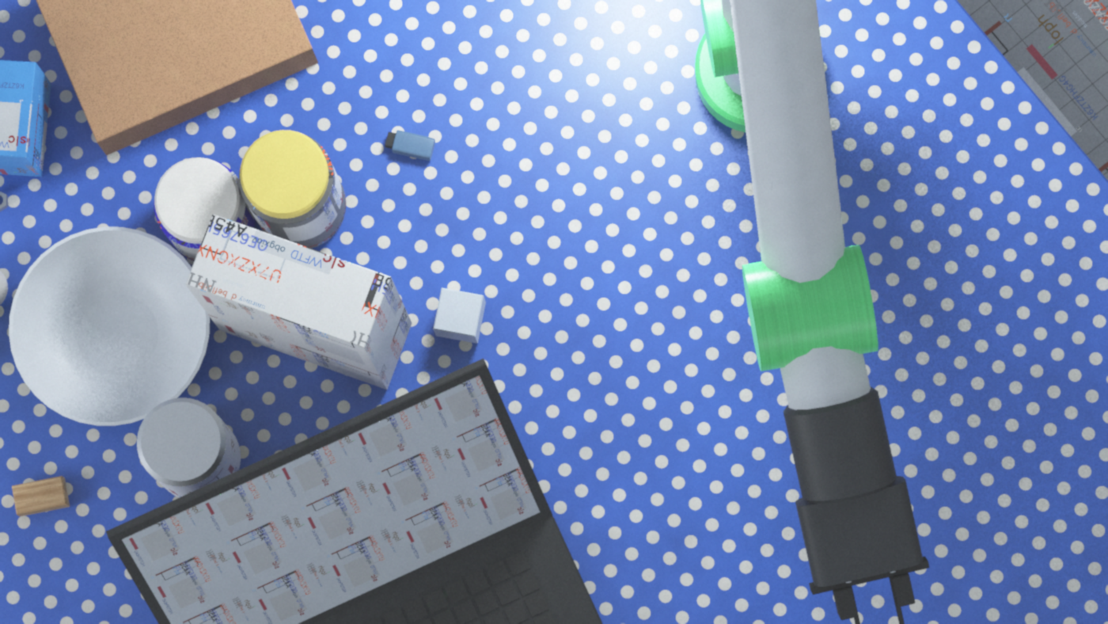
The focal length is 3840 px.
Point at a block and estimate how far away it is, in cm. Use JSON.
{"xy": [40, 496], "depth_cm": 326.3}
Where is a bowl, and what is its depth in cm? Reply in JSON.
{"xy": [108, 326], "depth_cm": 329.9}
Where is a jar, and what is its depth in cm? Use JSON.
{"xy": [197, 202], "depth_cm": 322.0}
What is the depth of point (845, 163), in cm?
330.2
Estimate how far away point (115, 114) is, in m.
3.279
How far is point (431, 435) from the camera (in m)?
3.133
